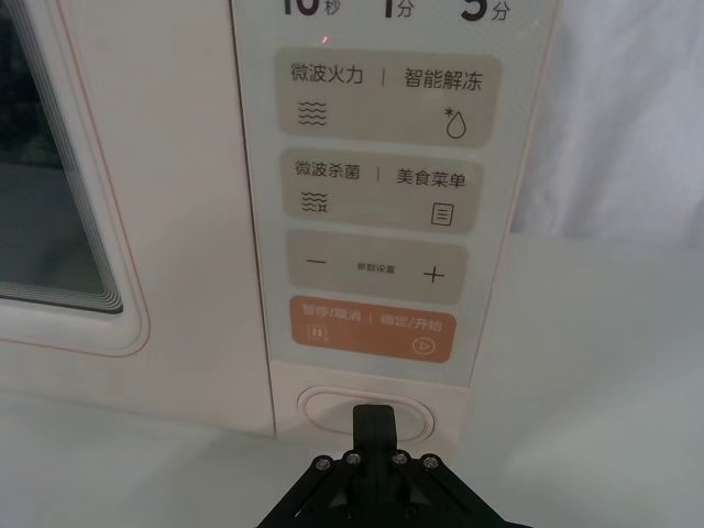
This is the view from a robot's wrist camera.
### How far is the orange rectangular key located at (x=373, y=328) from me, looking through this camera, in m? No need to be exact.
0.15 m.

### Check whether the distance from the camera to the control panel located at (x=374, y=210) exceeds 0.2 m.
No.

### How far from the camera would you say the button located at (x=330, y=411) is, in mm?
184 mm.

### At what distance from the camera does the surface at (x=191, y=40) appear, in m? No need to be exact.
0.11 m.

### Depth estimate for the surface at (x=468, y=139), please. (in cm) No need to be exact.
11 cm.

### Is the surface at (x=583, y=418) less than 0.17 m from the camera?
No.

